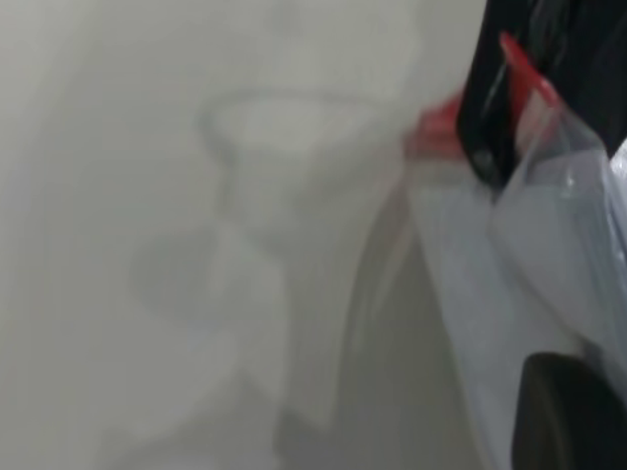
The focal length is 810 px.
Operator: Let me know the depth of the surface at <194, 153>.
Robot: 0.289 meters
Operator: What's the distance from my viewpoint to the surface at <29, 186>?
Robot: 0.269 meters
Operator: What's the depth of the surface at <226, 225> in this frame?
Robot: 0.273 meters
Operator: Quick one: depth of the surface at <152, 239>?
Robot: 0.265 meters
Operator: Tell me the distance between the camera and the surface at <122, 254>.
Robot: 0.260 meters
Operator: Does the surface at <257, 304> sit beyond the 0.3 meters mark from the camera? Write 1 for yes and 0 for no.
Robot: 0
